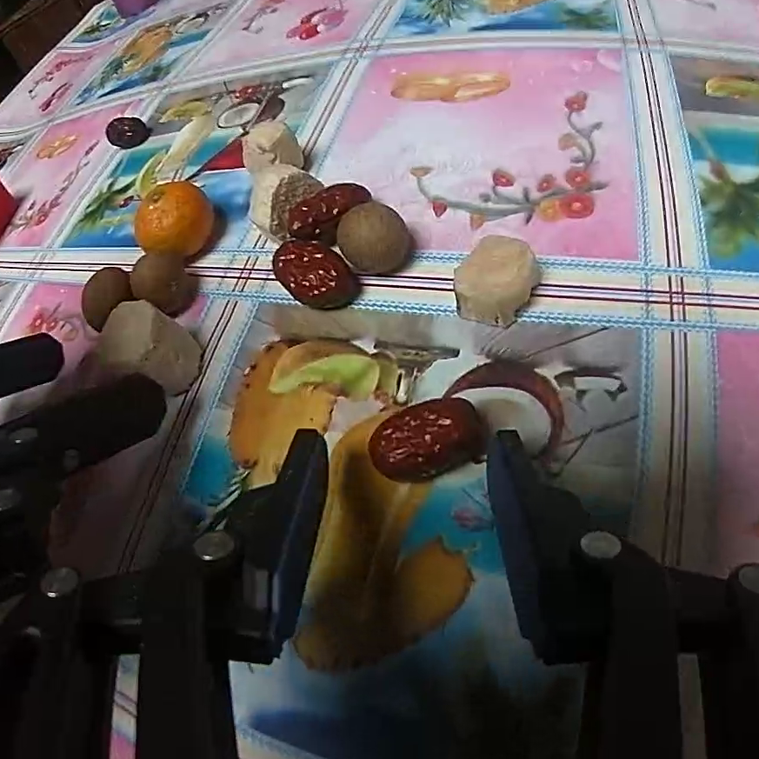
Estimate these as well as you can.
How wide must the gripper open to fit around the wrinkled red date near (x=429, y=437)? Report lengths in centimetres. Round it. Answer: 2
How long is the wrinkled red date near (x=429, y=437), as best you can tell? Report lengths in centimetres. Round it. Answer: 3
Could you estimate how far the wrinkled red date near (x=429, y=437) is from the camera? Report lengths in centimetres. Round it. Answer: 12
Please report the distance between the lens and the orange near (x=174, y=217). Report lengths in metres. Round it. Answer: 0.18
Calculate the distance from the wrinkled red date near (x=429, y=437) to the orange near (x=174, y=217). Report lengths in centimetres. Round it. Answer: 13
